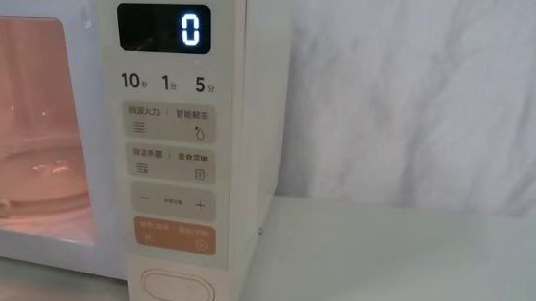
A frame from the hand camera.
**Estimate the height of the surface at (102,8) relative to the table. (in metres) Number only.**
0.225

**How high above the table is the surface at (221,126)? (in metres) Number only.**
0.166

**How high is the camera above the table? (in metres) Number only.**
0.227

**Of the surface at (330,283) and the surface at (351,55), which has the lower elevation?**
surface at (330,283)

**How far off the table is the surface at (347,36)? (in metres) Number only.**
0.200

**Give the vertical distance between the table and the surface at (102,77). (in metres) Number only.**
0.189

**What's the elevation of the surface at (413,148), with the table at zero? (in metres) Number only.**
0.057

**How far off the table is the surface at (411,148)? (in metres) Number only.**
0.056

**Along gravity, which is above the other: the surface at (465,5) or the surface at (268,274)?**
surface at (465,5)

